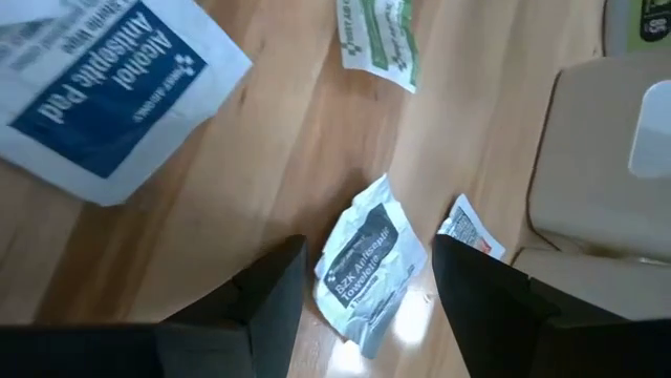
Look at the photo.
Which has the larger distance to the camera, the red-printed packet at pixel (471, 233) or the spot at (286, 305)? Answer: The red-printed packet at pixel (471, 233)
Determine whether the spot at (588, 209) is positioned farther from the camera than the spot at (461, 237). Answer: Yep
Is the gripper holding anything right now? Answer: A small white packet labelled as a BZK towelette is between its fingers, though it's hard to tell whether they are gripping it.
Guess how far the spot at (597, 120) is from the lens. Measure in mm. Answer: About 193 mm
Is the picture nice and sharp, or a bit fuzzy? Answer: It's a bit soft and fuzzy, though the larger printed words can still be read.
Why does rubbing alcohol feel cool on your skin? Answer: It evaporates quickly and carries heat away from the skin as it does.
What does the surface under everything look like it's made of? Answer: Wood, or something wood-grained
